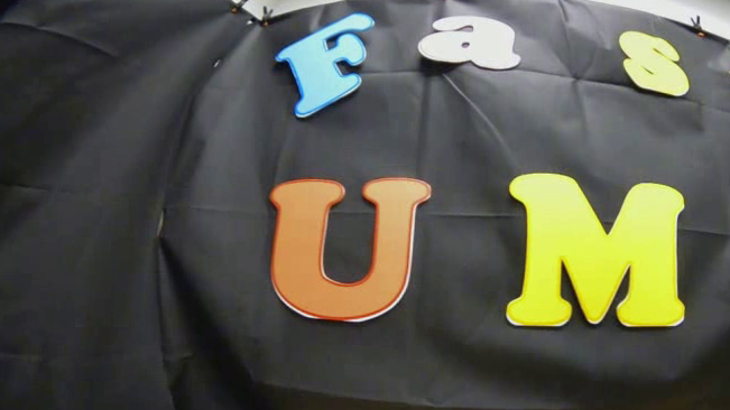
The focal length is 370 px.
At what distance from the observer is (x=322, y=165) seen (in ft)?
2.393

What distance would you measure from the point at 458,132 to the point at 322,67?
388mm

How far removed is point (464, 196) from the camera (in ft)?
2.043

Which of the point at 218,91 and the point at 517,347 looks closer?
the point at 517,347

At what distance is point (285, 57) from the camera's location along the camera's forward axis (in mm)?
861

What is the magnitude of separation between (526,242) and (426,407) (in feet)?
1.237

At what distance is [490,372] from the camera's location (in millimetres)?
516

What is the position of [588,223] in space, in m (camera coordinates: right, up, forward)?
(0.382, -0.019, 0.538)

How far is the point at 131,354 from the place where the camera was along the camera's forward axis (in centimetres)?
57.6

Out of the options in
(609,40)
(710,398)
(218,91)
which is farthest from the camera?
(218,91)

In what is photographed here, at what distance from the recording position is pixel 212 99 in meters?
0.810

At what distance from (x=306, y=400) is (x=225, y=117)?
2.376 ft

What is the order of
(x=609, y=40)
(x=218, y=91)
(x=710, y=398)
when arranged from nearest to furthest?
1. (x=710, y=398)
2. (x=609, y=40)
3. (x=218, y=91)

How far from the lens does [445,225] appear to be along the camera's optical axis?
2.012ft

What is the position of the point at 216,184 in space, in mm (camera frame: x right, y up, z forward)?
(-318, 65, 733)

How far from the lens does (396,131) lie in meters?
0.711

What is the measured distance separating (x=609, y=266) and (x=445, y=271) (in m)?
0.294

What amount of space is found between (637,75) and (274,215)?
861mm

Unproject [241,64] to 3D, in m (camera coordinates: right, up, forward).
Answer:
(-0.339, 0.443, 0.865)

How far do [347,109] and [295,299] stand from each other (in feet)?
1.501

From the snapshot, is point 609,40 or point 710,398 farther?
point 609,40

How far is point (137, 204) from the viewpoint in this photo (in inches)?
26.33
